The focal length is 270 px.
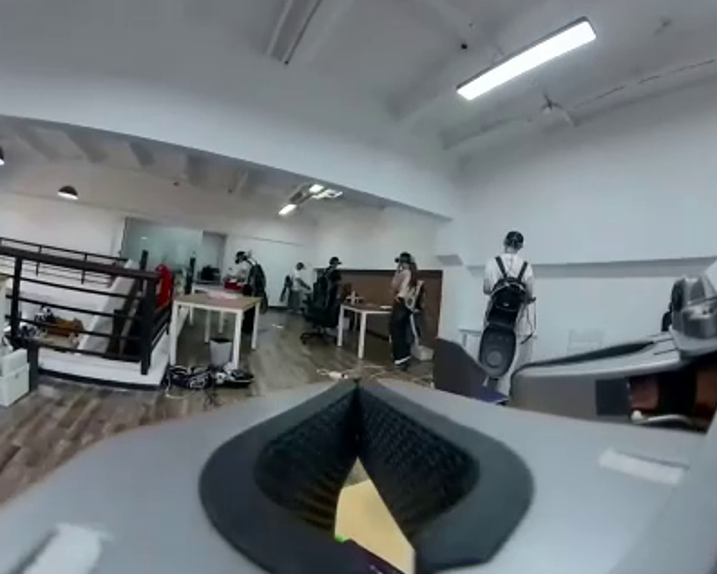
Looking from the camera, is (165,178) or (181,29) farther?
(165,178)

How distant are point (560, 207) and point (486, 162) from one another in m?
1.330

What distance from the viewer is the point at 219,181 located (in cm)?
512.3

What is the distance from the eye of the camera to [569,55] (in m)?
1.681

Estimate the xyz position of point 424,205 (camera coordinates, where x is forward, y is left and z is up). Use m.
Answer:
(3.567, -0.912, 1.108)

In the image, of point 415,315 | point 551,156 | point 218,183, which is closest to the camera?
point 551,156

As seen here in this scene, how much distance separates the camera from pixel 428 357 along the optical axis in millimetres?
4425

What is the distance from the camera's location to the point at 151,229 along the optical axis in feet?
15.776

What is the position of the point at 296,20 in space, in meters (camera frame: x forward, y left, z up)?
(1.917, 0.633, 2.611)

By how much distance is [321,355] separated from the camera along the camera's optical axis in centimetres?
414.2

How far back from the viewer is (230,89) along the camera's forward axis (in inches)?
85.86

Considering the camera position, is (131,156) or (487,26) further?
(131,156)

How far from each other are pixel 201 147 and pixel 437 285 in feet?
12.643

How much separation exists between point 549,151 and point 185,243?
6666mm

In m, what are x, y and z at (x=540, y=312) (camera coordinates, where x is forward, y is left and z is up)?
(3.029, -2.230, -0.364)

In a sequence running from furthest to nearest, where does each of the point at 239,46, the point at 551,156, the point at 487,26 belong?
the point at 551,156 → the point at 239,46 → the point at 487,26

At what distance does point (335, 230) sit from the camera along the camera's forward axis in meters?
6.427

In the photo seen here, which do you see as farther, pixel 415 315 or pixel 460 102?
pixel 415 315

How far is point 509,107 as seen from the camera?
2.704 m

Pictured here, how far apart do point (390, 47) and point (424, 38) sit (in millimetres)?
386

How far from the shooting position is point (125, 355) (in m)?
2.158

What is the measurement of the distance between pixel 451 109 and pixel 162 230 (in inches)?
229.98

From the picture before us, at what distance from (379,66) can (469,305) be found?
11.042 ft
